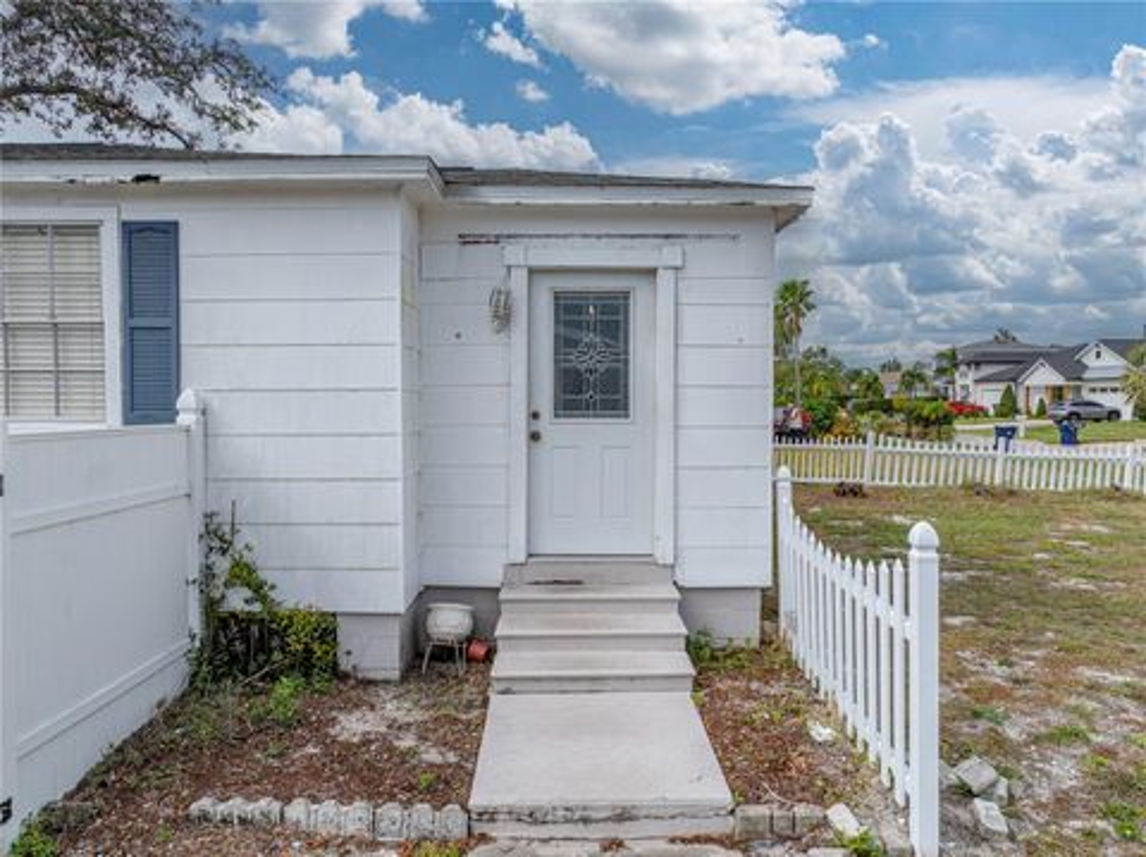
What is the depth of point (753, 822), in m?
3.123
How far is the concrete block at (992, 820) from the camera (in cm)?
312.9
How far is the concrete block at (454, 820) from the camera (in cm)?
314.6
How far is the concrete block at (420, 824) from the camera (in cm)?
313.5
